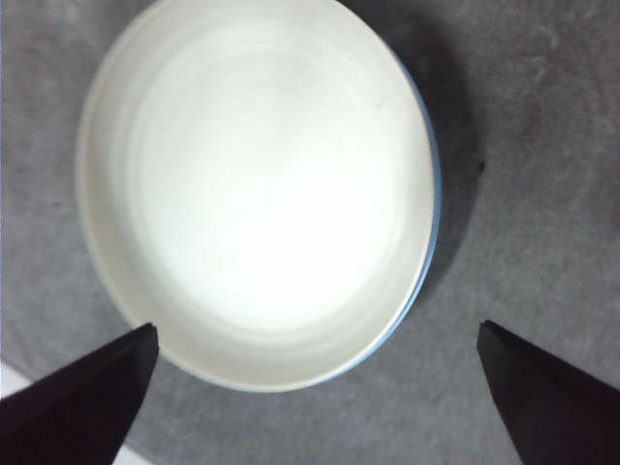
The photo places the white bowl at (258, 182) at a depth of 24.4 centimeters.
